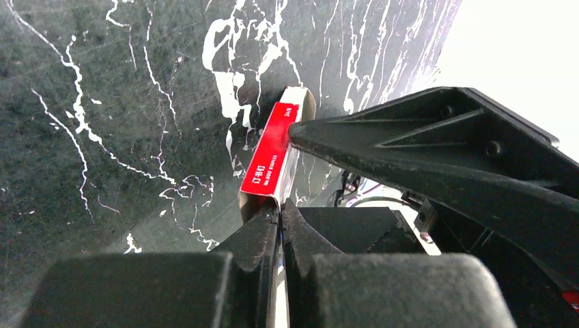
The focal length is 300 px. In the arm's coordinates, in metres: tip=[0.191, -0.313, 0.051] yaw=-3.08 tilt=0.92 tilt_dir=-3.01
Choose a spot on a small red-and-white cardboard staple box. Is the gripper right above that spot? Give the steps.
Small red-and-white cardboard staple box: pixel (268, 180)
Spot straight below the gripper: (224, 167)
Error right in the picture: about -0.008 m (measured parallel to the ground, though from here the point appears right of the landing spot)
Error up in the picture: about 0.026 m (measured parallel to the ground, though from here the point appears below the landing spot)
Picture right, in the arm's axes = (cos(yaw), sin(yaw)) = (cos(-3.08), sin(-3.08)) = (-0.998, -0.062)
Picture up, in the arm's axes = (-sin(yaw), cos(yaw)) = (0.062, -0.998)
Move = error right * picture right + error up * picture up = -0.008 * (-0.998, -0.062) + 0.026 * (0.062, -0.998) = (0.010, -0.025) m
New position = tip + move = (0.191, -0.313) + (0.010, -0.025) = (0.201, -0.338) m
Length of the move = sqrt(0.010^2 + (-0.025)^2) = 0.027 m
Lined up (within 0.02 m)? 0.027 >= 0.02, so no
